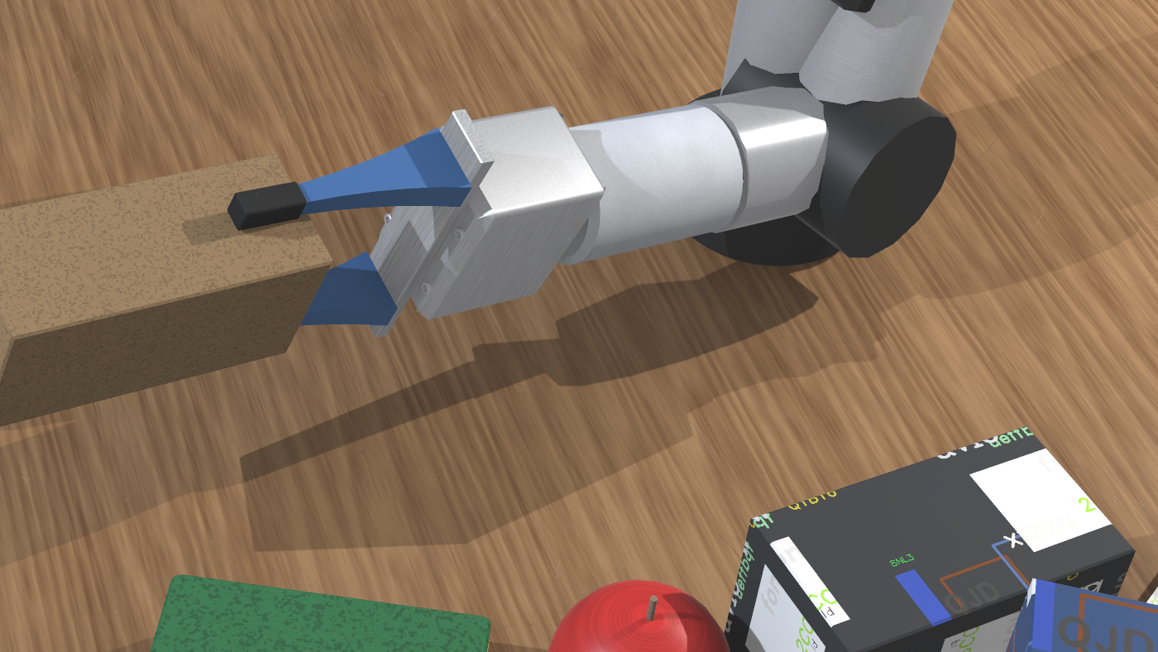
Q1. Work out which of the spot at (519,299) and the spot at (743,651) is closer to the camera.
A1. The spot at (743,651)

Q2. Determine the distance from the spot at (238,439) to the spot at (609,421).
A2. 5.7 inches

Q3. Between the spot at (357,183) and the spot at (519,299), what's the distance?
A3. 7.3 inches

Q4. closer one? the spot at (1007,496) / the spot at (830,138)
A4. The spot at (1007,496)

Q5. Could you check if the spot at (609,421) is closer to the camera than 20 inches? (yes/no)
A5. No

Q6. From the camera, how far is the spot at (357,183)?
A6. 30.4 inches

Q7. What's the camera's distance to the spot at (238,439)?
A7. 34.3 inches

